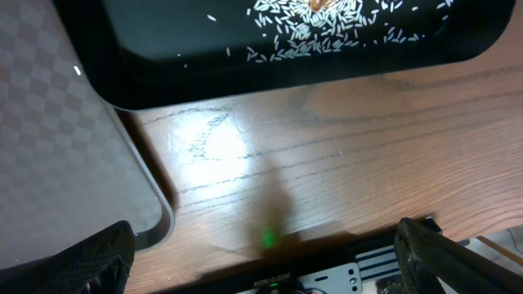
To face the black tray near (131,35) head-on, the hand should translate 9.2 cm to the left and 6.5 cm up.
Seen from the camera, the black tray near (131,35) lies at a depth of 18.8 cm.
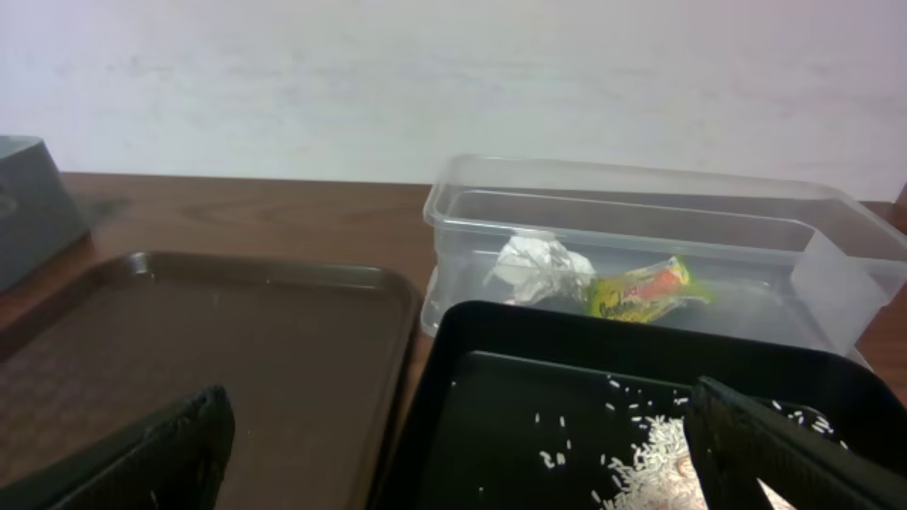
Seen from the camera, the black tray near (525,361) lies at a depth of 33.8 cm.
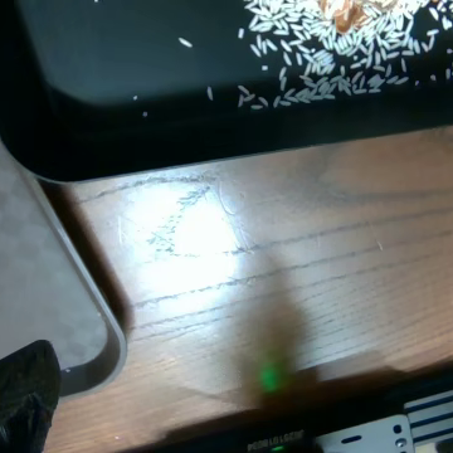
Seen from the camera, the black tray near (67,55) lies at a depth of 19.0 cm.
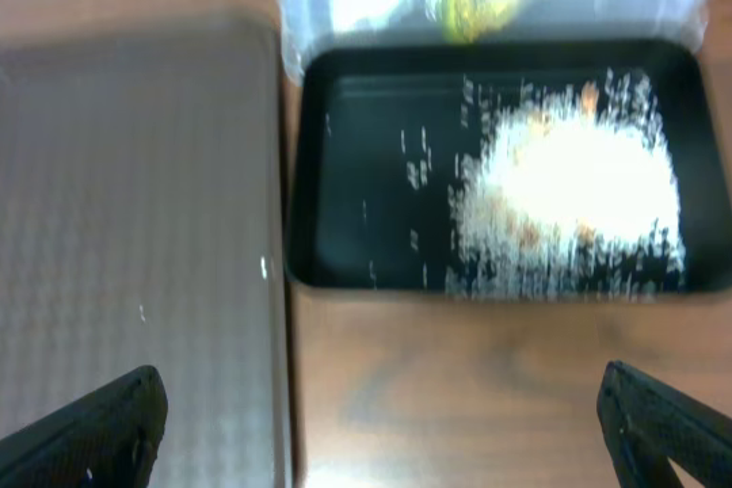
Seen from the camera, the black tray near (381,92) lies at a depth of 35.2 cm.
